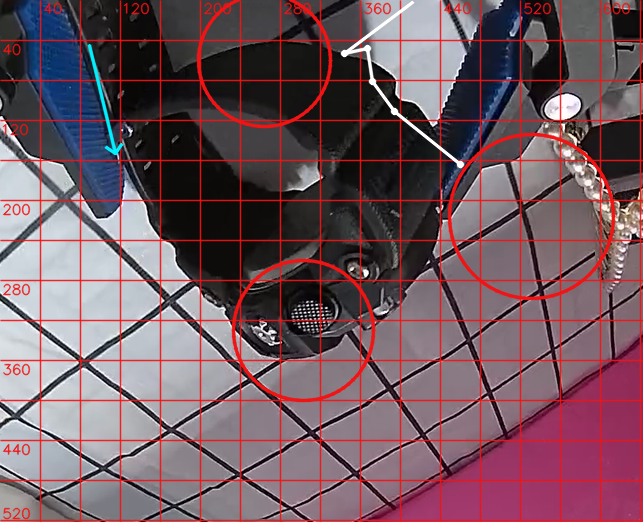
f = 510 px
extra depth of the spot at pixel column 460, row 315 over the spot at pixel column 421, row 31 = 6.7 centimeters
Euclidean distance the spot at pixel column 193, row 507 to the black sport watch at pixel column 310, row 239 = 18.7 centimeters
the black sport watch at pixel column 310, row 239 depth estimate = 9.7 centimeters
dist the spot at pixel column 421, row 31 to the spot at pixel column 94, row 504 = 23.6 centimeters
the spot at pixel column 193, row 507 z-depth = 22.3 centimeters
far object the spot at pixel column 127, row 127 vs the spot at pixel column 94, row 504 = the spot at pixel column 94, row 504
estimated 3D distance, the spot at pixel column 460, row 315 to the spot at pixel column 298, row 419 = 8.0 centimeters
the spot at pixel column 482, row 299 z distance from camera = 19.9 centimeters
